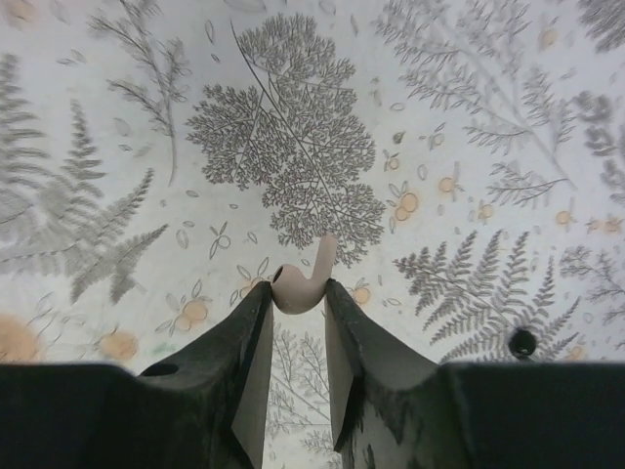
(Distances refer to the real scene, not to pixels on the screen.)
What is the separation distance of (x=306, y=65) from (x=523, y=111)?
13.0cm

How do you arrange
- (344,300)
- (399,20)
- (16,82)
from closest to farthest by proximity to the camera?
(344,300), (16,82), (399,20)

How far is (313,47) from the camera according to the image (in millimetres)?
205

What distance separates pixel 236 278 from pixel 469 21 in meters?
0.182

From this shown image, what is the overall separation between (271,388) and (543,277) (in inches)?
7.46

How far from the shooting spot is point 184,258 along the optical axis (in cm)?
21.6

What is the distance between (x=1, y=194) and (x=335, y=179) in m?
0.159

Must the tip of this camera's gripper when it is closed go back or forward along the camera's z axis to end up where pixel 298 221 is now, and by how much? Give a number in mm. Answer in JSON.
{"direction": "forward", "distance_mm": 78}

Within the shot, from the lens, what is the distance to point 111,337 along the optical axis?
21.7cm

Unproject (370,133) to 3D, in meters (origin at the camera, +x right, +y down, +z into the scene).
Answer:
(0.030, -0.053, 0.224)

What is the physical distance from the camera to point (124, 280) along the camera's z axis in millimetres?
211

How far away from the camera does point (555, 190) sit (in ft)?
0.865

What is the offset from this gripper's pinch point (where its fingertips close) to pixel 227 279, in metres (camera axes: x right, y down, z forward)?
(-0.041, 0.004, 0.076)

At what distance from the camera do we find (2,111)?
7.03 inches

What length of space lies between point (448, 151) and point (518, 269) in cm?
9.4

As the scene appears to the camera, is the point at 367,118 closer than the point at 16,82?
No

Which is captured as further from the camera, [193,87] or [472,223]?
[472,223]

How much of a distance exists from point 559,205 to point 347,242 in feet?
0.461

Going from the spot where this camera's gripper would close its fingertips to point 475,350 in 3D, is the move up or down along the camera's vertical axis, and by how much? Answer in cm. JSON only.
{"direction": "down", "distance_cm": 5.7}

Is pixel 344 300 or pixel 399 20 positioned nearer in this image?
pixel 344 300

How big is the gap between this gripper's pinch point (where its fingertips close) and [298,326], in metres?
0.100

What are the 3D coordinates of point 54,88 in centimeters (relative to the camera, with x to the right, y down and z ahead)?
(-11.3, -6.4, 18.1)

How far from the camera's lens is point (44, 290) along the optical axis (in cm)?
20.2

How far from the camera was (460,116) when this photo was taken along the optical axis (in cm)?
23.5

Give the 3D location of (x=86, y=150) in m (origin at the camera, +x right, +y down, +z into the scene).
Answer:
(-0.104, -0.038, 0.191)

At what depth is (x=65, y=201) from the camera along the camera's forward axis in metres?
0.194

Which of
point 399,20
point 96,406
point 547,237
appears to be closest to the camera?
point 96,406
